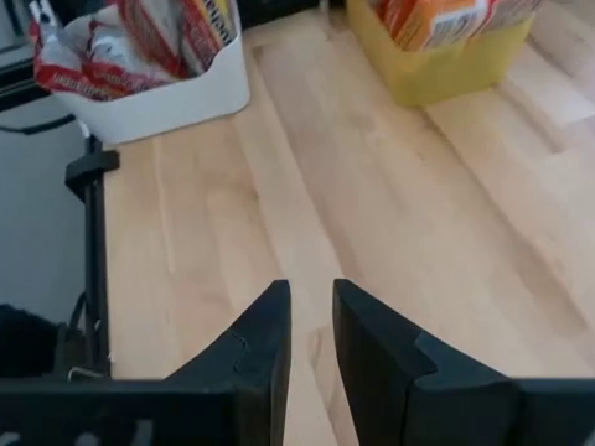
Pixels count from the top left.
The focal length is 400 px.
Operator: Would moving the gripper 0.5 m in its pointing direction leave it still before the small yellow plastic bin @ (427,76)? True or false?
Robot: False.
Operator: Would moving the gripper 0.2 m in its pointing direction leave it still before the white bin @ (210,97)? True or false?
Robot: True.
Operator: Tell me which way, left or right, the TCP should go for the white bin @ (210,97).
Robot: Left.
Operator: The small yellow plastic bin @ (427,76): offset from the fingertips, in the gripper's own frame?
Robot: 5 in right / 2 in up / 12 in forward.
